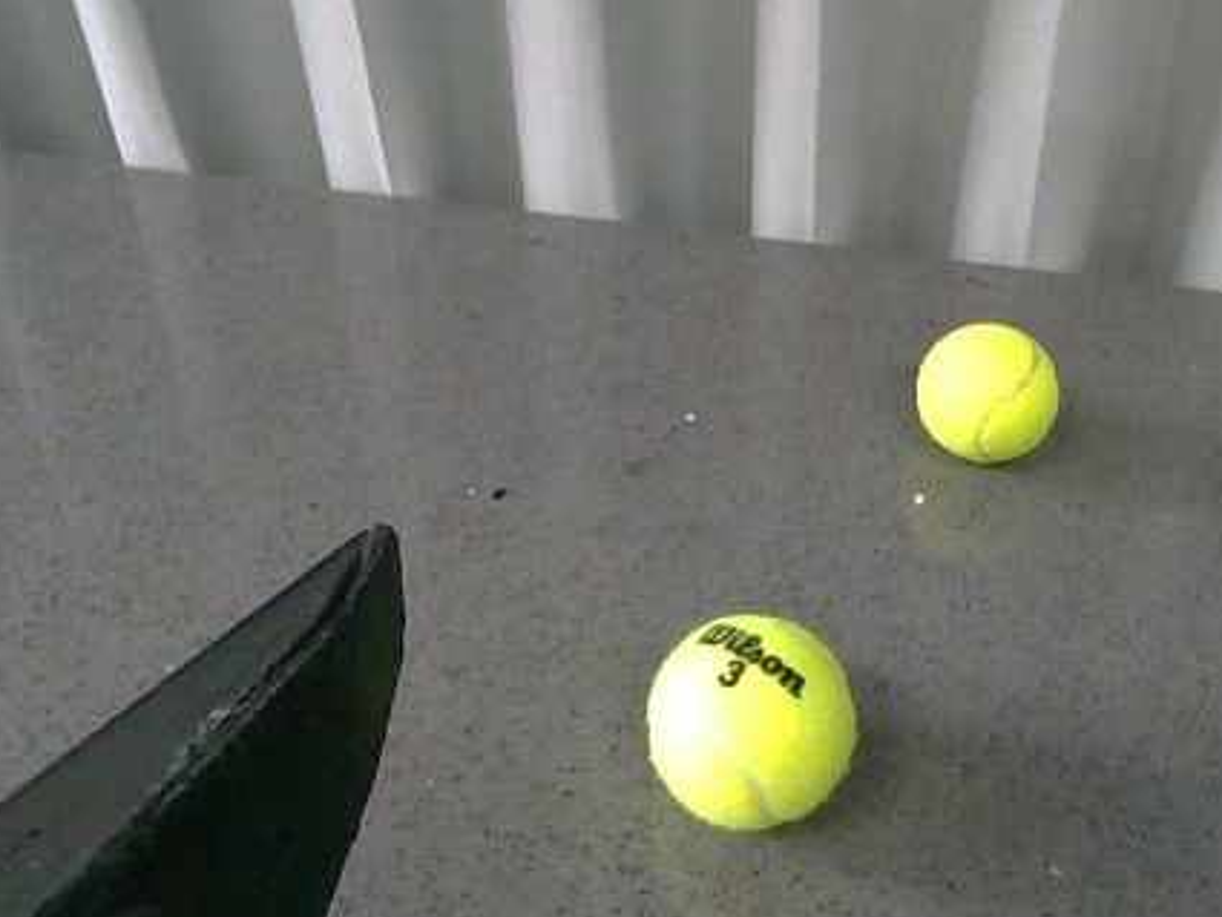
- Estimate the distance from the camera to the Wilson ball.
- 35.1 centimeters
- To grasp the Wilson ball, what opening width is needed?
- 6.7 centimeters
